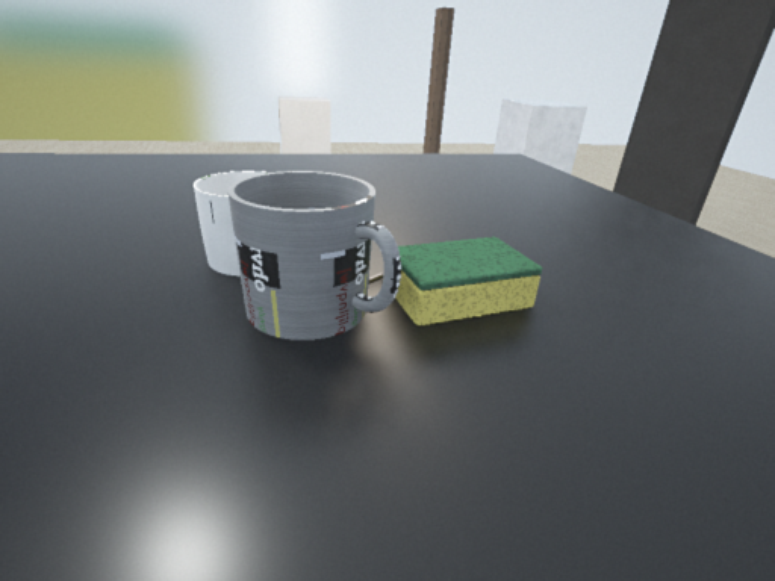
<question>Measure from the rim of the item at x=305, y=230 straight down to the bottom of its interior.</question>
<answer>Around 8.2 cm</answer>
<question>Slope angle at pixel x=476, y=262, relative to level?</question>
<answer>Around 0°</answer>
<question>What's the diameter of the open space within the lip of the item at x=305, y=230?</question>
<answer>Around 8.1 cm</answer>
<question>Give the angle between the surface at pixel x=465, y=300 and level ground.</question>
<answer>Around 90°</answer>
